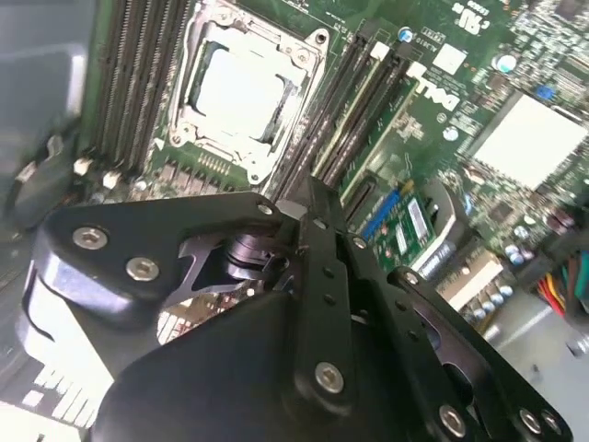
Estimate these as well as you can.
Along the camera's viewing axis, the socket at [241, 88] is 20.8 cm out.
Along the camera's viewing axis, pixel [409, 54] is 17.9 cm out.
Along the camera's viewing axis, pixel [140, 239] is 8.1 cm out.
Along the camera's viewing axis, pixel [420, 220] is 19.1 cm out.
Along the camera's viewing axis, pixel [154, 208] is 9.3 cm out.
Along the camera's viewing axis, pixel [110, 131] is 23.6 cm out.
